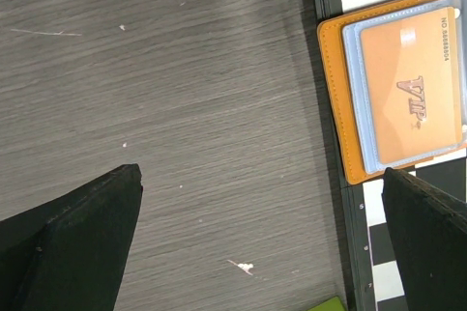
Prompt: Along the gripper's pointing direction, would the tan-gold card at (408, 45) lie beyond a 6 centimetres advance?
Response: yes

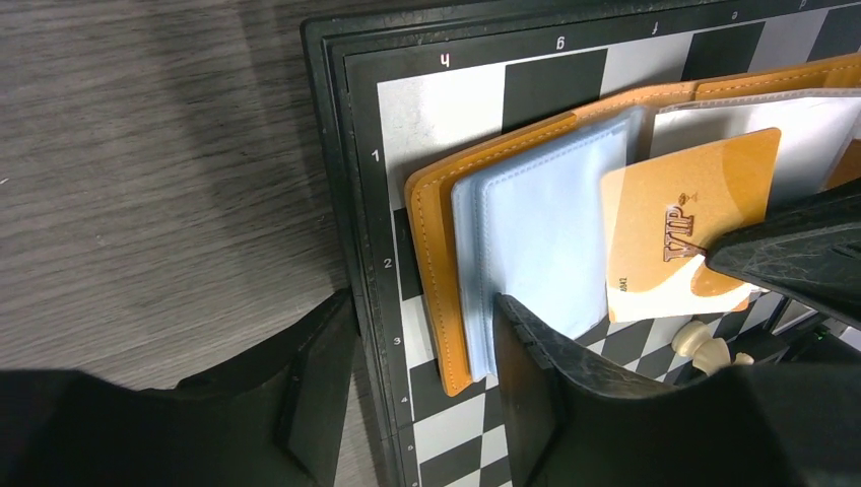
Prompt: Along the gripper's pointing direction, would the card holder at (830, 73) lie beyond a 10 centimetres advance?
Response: no

